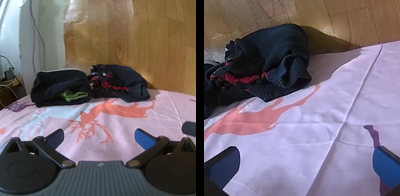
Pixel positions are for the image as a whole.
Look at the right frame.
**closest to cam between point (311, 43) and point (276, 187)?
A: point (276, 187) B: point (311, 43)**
A

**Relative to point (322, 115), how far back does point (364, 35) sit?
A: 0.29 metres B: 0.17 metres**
B

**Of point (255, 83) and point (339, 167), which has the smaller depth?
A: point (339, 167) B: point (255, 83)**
A

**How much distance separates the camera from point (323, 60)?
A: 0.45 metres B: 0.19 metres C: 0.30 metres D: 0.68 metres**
A

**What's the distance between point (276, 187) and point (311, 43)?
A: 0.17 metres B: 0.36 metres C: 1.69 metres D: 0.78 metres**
B

